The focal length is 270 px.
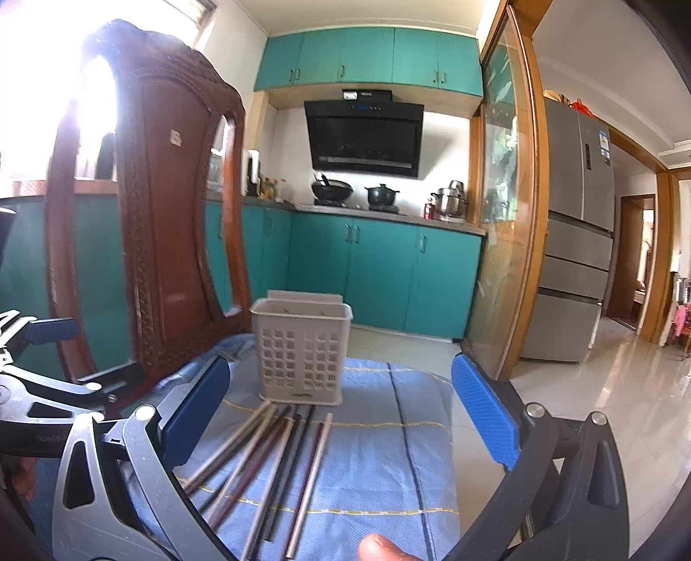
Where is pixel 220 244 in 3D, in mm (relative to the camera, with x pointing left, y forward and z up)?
(522, 1053, 151)

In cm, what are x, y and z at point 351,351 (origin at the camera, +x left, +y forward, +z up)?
(-5.4, 148.0, -40.6)

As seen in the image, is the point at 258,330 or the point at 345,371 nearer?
the point at 258,330

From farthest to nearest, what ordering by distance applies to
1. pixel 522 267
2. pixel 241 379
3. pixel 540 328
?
pixel 540 328 → pixel 522 267 → pixel 241 379

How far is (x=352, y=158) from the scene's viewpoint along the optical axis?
197.5cm

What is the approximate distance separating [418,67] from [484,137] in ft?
2.35

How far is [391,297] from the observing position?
1697mm

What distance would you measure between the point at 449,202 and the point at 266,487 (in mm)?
1997

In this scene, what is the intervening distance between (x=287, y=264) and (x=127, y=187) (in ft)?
5.12

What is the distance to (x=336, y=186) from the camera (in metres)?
1.77

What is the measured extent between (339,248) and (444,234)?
0.68 metres

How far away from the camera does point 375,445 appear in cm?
30.3

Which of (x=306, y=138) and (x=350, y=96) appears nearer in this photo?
(x=350, y=96)

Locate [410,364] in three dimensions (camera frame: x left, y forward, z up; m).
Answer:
(-0.375, 1.378, -0.465)

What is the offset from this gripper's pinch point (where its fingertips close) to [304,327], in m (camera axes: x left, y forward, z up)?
(0.052, 0.226, -0.028)

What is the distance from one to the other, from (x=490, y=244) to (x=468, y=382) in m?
1.56

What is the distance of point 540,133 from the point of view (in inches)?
30.23

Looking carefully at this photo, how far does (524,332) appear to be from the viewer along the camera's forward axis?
110.2 cm

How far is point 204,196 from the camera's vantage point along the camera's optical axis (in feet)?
1.29

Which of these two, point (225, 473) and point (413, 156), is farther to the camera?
point (413, 156)

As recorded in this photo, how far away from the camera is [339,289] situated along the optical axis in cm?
176.5

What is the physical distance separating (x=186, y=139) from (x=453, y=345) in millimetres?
1782

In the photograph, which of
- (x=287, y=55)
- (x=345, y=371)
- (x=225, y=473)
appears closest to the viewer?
(x=225, y=473)

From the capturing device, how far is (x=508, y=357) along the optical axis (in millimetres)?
1006

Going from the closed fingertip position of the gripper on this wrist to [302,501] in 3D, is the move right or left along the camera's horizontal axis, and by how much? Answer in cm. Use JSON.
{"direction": "left", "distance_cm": 4.3}

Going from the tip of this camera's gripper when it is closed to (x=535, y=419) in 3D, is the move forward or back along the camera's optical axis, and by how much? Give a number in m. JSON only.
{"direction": "back", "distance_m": 0.070}

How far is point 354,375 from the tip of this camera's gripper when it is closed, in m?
0.38
